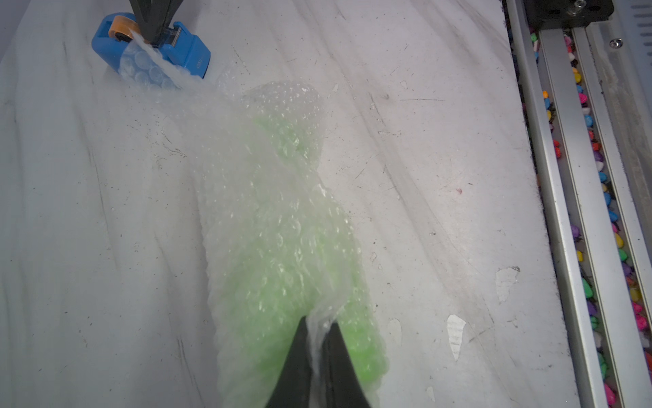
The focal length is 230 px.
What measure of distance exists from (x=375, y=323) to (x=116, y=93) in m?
0.41

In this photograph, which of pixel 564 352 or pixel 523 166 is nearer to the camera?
pixel 564 352

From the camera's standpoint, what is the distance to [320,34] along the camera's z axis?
0.28 m

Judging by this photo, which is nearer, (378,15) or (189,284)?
(189,284)

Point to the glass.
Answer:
(282, 247)

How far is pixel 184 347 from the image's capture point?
0.678 ft

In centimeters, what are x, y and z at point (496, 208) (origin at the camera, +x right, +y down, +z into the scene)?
(15.5, 0.6, 20.3)

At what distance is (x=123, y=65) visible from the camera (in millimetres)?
272

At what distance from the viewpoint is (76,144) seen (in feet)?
0.94

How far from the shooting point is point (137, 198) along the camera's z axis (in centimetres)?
25.4

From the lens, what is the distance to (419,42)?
260mm

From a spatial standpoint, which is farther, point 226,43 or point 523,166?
point 226,43

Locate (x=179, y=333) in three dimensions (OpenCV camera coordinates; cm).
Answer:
(-13.2, 11.4, 21.0)

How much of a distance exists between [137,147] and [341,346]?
1.045 ft

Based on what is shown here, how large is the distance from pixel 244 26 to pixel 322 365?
365mm

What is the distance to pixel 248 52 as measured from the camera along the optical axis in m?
0.29

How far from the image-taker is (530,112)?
22.7 cm

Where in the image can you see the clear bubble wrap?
(229,140)

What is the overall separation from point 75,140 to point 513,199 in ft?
1.62
